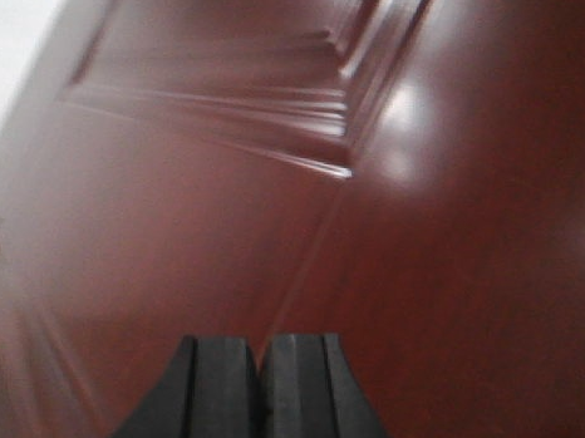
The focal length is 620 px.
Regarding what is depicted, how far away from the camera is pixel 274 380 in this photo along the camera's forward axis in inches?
3.76

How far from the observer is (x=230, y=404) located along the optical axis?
88 mm

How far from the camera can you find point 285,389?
0.093 m

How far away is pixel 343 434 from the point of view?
0.274 feet

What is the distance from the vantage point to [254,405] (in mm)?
90

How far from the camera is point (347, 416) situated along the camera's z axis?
8.8 cm

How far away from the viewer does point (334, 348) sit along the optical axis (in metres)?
0.104

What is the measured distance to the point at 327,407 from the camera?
0.090 m

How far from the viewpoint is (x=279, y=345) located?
0.104 meters
